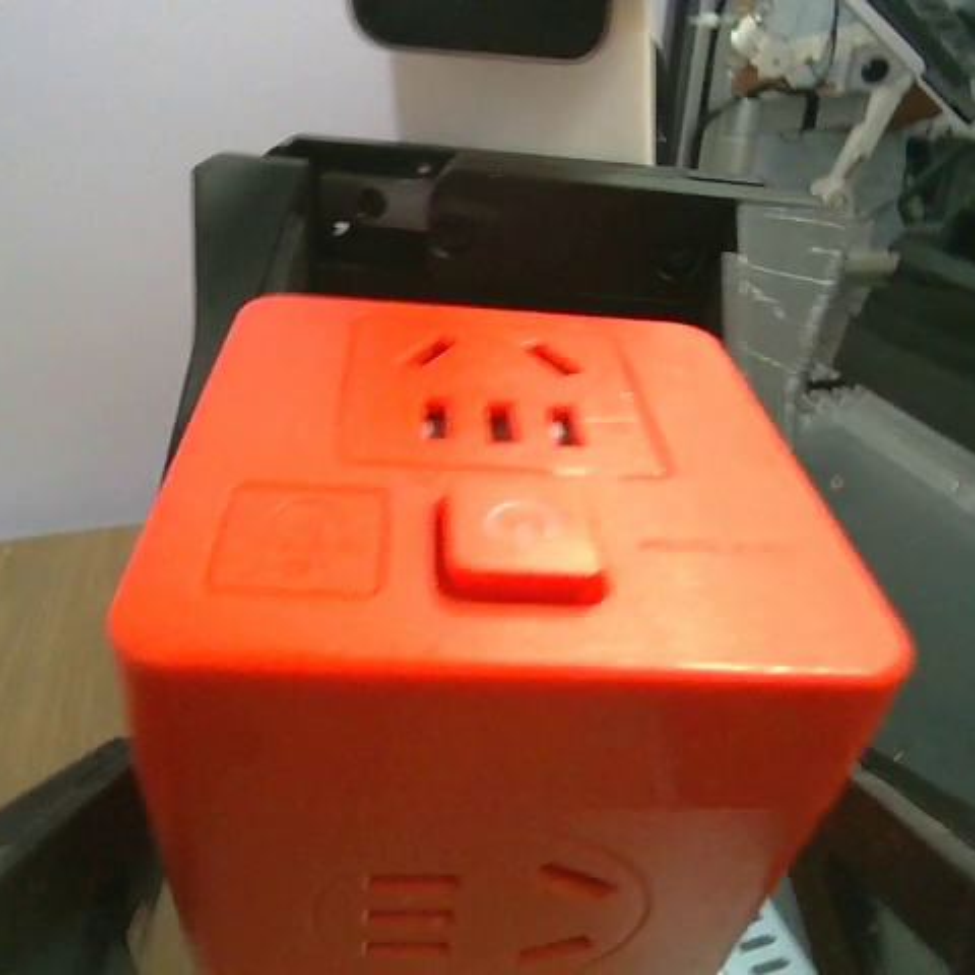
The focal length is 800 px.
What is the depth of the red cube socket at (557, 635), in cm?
5.8
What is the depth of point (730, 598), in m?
0.060
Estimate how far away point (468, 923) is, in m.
0.074
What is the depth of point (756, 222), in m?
0.127
